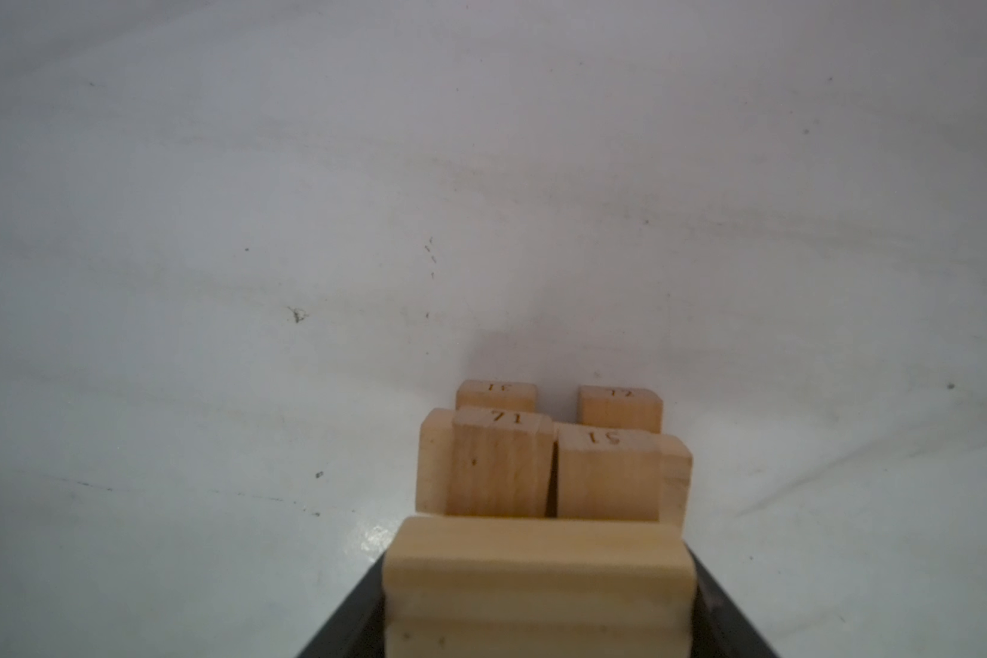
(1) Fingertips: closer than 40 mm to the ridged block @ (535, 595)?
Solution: yes
